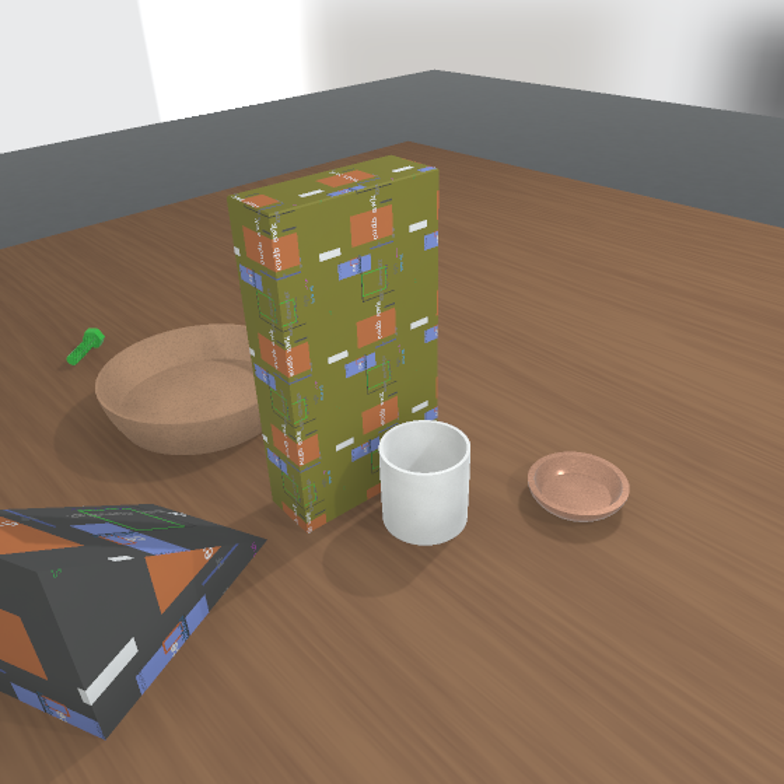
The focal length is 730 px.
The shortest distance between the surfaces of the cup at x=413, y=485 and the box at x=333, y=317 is 0.3 inches.
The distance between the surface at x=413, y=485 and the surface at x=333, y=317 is 4.1 inches.
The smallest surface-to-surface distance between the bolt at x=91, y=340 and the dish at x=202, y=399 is 2.7 inches.
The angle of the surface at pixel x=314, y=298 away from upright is 0 degrees.
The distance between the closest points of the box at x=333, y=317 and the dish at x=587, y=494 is 2.6 inches.
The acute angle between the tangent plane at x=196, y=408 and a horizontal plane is 0 degrees.
